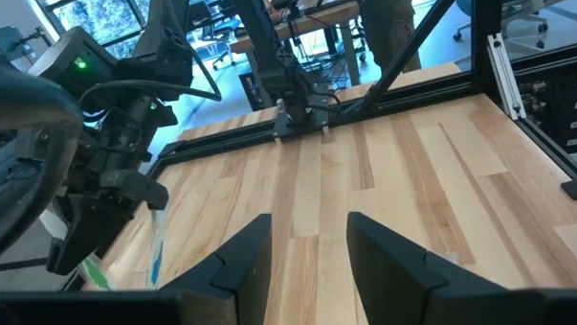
Operator: Taking depth into account, what's the distance between the spot at pixel <7, 264> and the spot at pixel <357, 111>? (Unit: inches)
Robot: 115.9 inches
Operator: Tell me how far into the scene the spot at pixel <240, 127> sits, measured from the camera. (Unit: inches)
Robot: 30.5 inches
Operator: Straight-line distance, the spot at pixel <72, 79> to the spot at pixel <127, 78>? (Unit: inches)
Robot: 2.3 inches
Operator: Give the 3D distance separating the spot at pixel <269, 61> and the spot at pixel <240, 127>. (Unit: inches)
Robot: 9.1 inches
Operator: depth from camera for the spot at pixel <403, 168>
(Unit: inches)
Robot: 19.4 inches
Operator: Is the spot at pixel <127, 78> in front of the spot at pixel <269, 61>, as seen from the camera?
Robot: Yes
